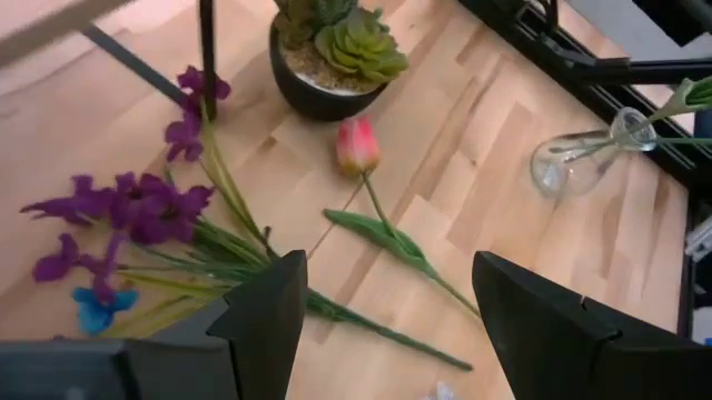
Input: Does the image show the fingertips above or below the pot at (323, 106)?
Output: In the image, the fingertips are below the pot at (323, 106).
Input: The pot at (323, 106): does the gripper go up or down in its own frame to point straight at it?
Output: To aim directly at the pot at (323, 106), the end effector must shift, in its own frame, up.
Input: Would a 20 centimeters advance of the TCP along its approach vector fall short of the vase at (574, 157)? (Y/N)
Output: Y
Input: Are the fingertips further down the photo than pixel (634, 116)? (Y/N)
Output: Y.
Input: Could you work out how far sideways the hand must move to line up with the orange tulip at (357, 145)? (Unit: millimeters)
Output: I'd say 12 millimeters left.
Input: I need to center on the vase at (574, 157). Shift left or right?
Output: I'm going with right.
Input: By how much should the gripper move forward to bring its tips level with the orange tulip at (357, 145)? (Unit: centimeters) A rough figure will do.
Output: Approx. 20 centimeters.
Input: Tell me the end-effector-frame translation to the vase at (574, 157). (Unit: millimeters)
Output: The gripper should go 224 millimeters right, 30 millimeters down and 288 millimeters forward.
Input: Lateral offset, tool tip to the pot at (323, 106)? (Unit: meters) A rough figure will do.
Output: I'd say 0.04 meters left.
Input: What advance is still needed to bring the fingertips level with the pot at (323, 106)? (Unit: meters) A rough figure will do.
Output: Estimated 0.20 meters.
